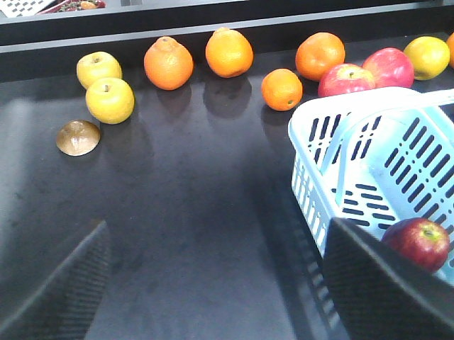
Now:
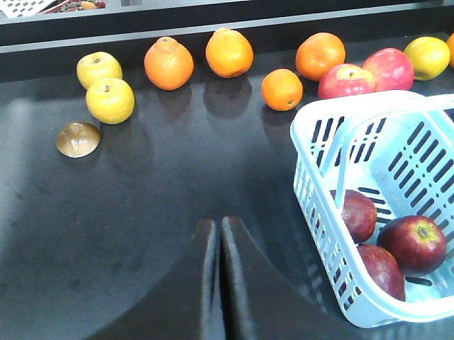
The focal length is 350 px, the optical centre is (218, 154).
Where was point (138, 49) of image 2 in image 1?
[138, 49]
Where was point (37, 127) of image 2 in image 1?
[37, 127]
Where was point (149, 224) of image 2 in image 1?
[149, 223]
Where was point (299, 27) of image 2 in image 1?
[299, 27]
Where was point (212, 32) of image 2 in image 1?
[212, 32]
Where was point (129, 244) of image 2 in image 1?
[129, 243]
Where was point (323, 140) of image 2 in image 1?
[320, 138]
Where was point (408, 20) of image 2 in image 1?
[408, 20]
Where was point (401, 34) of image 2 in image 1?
[401, 34]
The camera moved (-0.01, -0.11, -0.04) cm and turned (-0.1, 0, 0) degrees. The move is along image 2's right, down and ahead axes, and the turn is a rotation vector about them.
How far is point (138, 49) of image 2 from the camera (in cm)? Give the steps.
In image 1: (138, 49)
Lens distortion: small
With the camera's turn undone = (138, 49) rotated by (0.1, 0, 0) degrees = (138, 48)
Shift in y = 48 - 49 = -1 px, too small to triangulate
Estimated depth ≈ 71.0 cm
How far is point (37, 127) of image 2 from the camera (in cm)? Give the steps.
In image 1: (37, 127)
Lens distortion: small
With the camera's turn undone = (37, 127) rotated by (0.1, 0, 0) degrees = (37, 126)
Shift in y = 126 - 127 = -1 px, too small to triangulate
Estimated depth ≈ 63.5 cm
